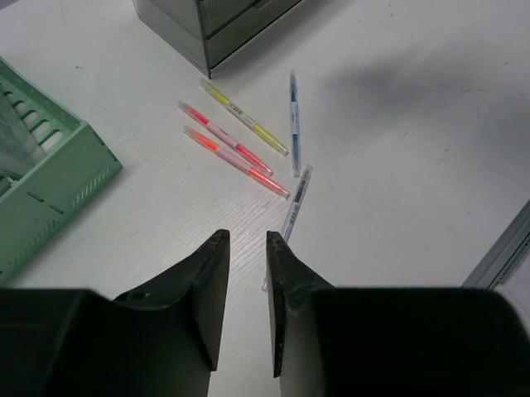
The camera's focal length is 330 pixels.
**Question:** Is the blue pen @ (x=295, y=119) positioned to the right of the end effector? Reply YES or NO.
**Answer:** YES

**Question:** Right or left — which way should the gripper go to back away from the pink-red pen @ (x=195, y=115)?
**Answer:** right

**Question:** Suppose the gripper extends 110 mm forward. Do the fingertips end up short of the point level with the pink-red pen @ (x=195, y=115)? Reply YES or NO.
**Answer:** YES

